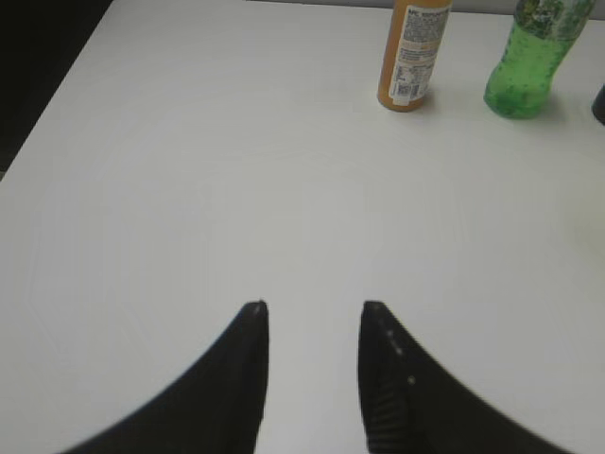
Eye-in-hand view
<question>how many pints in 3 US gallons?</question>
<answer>3 US gallons is 24 US pints.</answer>
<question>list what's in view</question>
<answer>A pale tabletop, an orange container with a label, a green bottle, part of a dark object at the right edge, and two black gripper fingers.</answer>
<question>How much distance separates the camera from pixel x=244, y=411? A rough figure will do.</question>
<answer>approx. 85 millimeters</answer>
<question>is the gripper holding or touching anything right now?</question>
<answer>No, nothing.</answer>
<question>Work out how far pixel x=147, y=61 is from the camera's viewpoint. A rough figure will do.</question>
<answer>approx. 535 millimeters</answer>
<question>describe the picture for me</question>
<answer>Two black gripper fingers point over a mostly empty pale table, with a few containers cut off along the far side and a dark area in the upper left corner.</answer>
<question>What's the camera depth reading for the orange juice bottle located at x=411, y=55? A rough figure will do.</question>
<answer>approx. 442 millimeters</answer>
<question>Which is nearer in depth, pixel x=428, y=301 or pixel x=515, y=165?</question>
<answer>pixel x=428, y=301</answer>
